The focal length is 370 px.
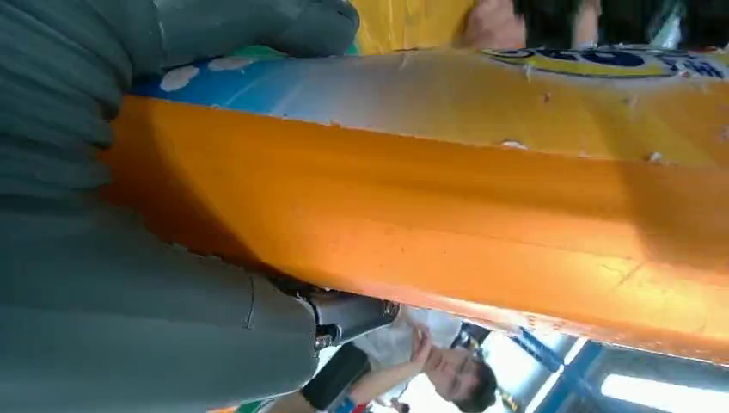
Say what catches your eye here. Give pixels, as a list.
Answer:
- bottle (431,198)

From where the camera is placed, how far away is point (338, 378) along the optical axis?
41.60 inches

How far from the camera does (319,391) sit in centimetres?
103.0
